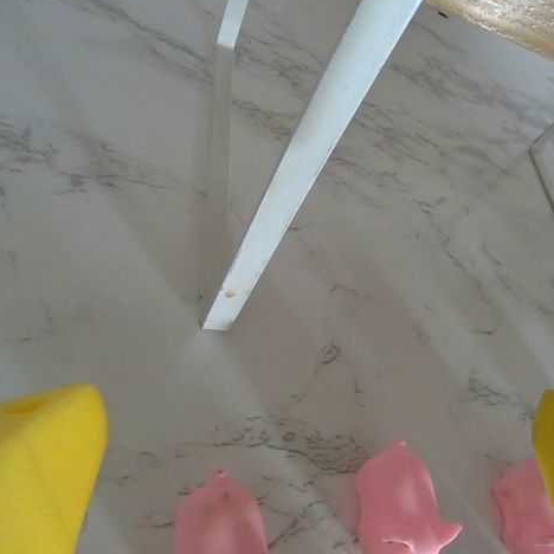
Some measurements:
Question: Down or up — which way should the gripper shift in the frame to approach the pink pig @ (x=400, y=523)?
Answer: down

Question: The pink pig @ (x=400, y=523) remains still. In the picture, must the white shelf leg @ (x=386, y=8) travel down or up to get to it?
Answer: down

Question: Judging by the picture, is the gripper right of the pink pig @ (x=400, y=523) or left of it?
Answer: left

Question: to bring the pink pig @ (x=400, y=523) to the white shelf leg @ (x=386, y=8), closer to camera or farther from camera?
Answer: closer

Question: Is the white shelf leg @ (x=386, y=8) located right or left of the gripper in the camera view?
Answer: right

